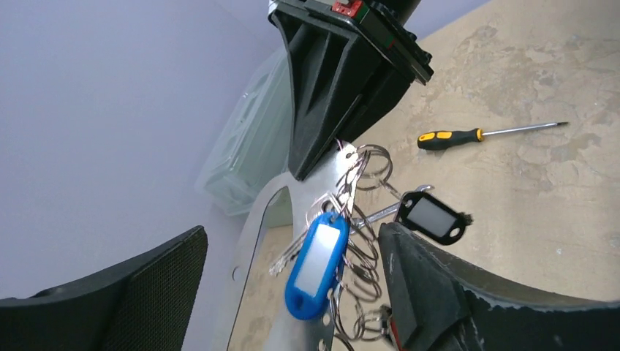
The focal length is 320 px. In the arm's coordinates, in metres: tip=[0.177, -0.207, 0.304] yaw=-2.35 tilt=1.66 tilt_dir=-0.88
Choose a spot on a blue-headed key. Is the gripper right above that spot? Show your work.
Blue-headed key: at (316, 265)
Where the gripper would land: (316, 241)
Error right in the picture ~ -0.004 m
Error up in the picture ~ -0.010 m
Picture right, in the arm's axes = (cos(yaw), sin(yaw)) = (cos(-2.35), sin(-2.35)) = (-0.703, -0.711)
Picture up, in the arm's axes = (-sin(yaw), cos(yaw)) = (0.711, -0.703)
Move = error right * picture right + error up * picture up = -0.004 * (-0.703, -0.711) + (-0.010) * (0.711, -0.703) = (-0.004, 0.010) m
New position = tip + move = (0.177, -0.207) + (-0.004, 0.010) = (0.173, -0.197) m
Length of the move = sqrt((-0.004)**2 + 0.010**2) = 0.011 m
Lined up (within 0.02 m)? 0.011 < 0.02, so yes
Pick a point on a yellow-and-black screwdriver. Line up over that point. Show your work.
Yellow-and-black screwdriver: at (482, 133)
Where the gripper would land: (316, 241)
Error right in the picture ~ 0.082 m
Error up in the picture ~ 0.289 m
Picture right, in the arm's axes = (cos(yaw), sin(yaw)) = (cos(-2.35), sin(-2.35)) = (-0.703, -0.711)
Picture up, in the arm's axes = (-sin(yaw), cos(yaw)) = (0.711, -0.703)
Move = error right * picture right + error up * picture up = 0.082 * (-0.703, -0.711) + 0.289 * (0.711, -0.703) = (0.148, -0.261) m
New position = tip + move = (0.177, -0.207) + (0.148, -0.261) = (0.325, -0.468) m
Length of the move = sqrt(0.148**2 + (-0.261)**2) = 0.300 m
Lined up before the move (within 0.02 m)? 0.300 >= 0.02, so no
